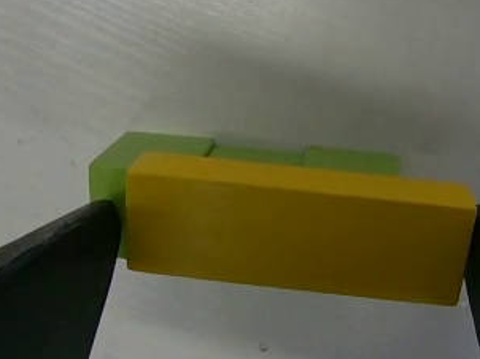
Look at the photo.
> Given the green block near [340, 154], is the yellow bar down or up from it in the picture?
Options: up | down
down
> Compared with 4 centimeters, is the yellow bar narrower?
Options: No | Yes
Yes
